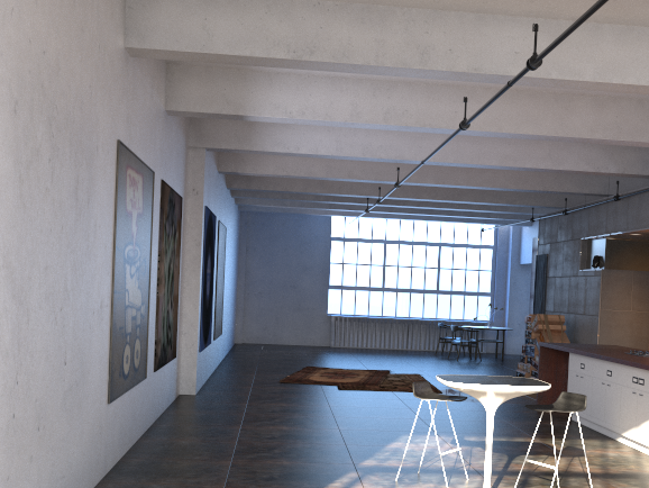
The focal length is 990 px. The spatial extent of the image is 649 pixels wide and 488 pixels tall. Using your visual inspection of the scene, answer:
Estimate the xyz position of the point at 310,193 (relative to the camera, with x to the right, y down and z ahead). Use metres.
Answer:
(-0.27, -0.99, 20.22)

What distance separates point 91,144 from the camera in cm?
709

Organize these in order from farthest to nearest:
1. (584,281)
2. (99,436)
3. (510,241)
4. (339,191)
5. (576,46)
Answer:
1. (510,241)
2. (339,191)
3. (584,281)
4. (576,46)
5. (99,436)

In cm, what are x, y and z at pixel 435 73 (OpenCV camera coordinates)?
(95, -145, 862)

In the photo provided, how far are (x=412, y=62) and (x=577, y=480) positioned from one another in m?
3.89

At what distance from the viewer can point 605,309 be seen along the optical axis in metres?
16.8

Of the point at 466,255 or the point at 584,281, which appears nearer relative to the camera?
the point at 584,281

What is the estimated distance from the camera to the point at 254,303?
27.2m

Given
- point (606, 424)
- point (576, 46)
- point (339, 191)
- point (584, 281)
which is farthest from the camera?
point (339, 191)

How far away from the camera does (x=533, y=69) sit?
24.4 ft

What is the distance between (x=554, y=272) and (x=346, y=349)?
8.05 metres

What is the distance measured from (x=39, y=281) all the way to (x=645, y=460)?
6584 millimetres

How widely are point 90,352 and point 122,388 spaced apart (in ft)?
5.31

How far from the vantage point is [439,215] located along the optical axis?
23.9m

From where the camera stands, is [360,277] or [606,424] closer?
[606,424]

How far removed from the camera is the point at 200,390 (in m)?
14.7

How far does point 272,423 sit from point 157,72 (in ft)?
13.4

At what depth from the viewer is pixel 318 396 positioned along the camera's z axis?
572 inches

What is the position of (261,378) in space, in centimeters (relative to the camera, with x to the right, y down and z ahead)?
(-108, 230, 1703)

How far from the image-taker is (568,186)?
1731 cm

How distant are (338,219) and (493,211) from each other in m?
6.32

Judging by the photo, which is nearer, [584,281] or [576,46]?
[576,46]

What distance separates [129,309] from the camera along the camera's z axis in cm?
906
